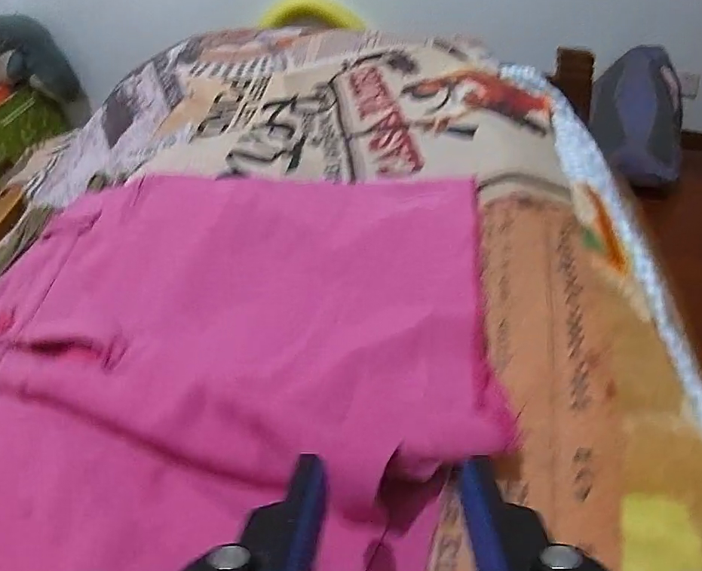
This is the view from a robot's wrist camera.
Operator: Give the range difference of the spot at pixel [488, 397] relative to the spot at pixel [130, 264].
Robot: -7.8 centimeters
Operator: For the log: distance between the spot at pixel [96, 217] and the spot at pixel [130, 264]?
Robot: 7.5 centimeters
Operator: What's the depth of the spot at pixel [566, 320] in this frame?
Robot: 22.9 centimeters
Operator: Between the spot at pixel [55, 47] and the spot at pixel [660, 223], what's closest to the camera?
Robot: the spot at pixel [660, 223]
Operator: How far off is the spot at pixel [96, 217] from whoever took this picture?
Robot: 30.7 centimeters
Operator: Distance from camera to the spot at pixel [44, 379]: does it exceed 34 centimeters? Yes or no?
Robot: no
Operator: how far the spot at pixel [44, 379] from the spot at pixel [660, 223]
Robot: 134.1 centimeters
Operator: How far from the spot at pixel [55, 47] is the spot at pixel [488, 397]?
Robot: 186.3 centimeters
